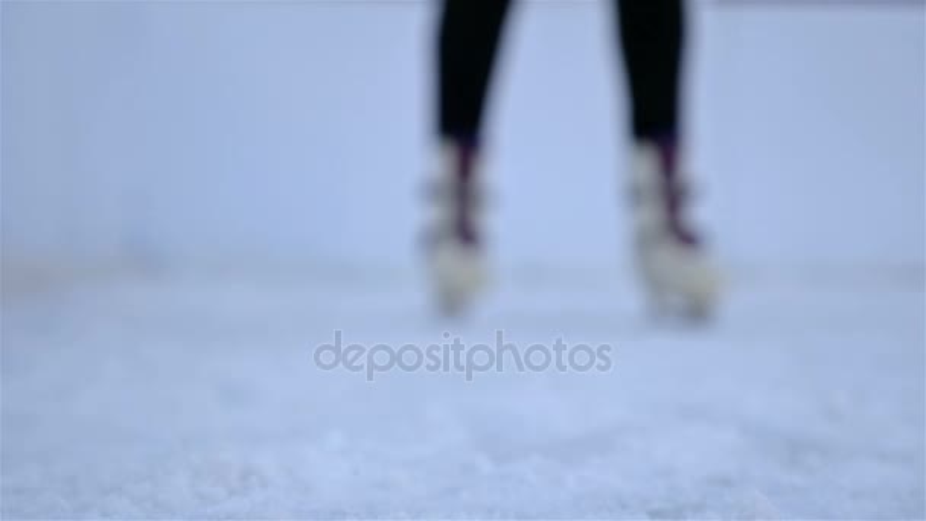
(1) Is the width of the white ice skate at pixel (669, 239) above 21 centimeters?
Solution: no
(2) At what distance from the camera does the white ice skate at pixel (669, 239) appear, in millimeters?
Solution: 2345 millimeters
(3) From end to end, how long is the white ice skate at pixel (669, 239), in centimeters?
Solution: 29.0 centimeters
